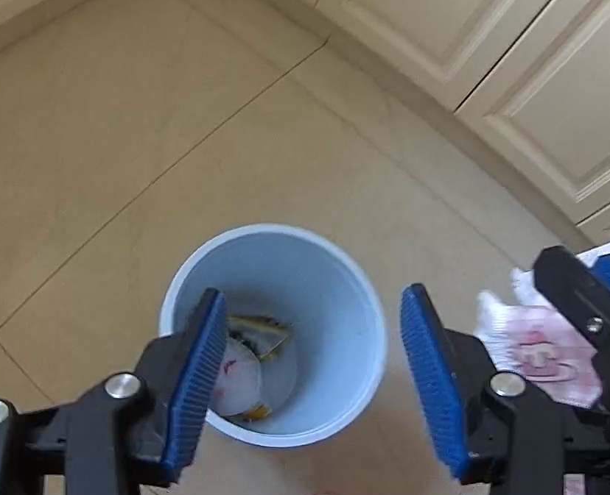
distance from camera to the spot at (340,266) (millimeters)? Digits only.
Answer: 534
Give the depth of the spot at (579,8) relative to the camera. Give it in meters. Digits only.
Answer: 0.610
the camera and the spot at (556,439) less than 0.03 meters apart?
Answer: no
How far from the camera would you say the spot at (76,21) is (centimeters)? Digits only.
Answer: 84.1
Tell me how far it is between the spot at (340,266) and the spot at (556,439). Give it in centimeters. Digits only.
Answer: 46.8
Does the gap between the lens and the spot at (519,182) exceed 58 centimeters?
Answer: yes
